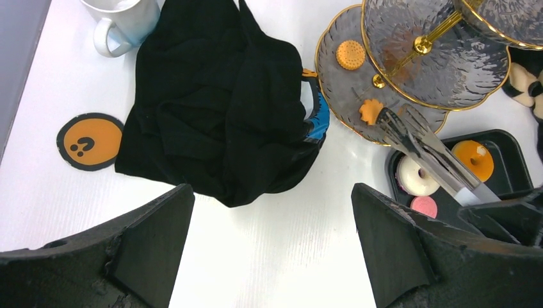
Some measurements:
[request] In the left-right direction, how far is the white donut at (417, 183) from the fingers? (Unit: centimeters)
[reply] Right 21.5 cm.
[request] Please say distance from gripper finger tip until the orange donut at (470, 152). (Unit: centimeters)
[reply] Around 42.0 cm.
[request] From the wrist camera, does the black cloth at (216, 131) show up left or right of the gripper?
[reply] Left.
